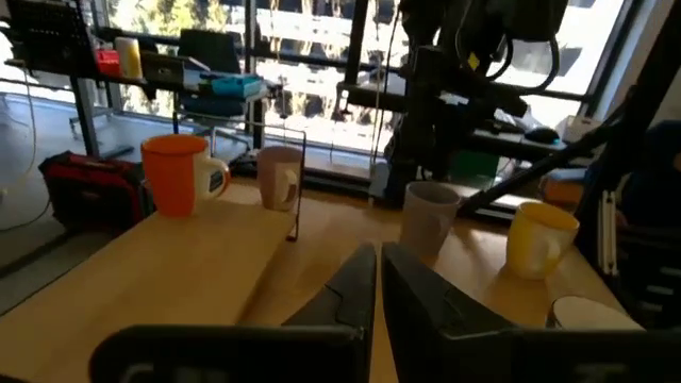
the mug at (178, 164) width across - 0.095 meters.
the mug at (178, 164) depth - 0.449 meters.
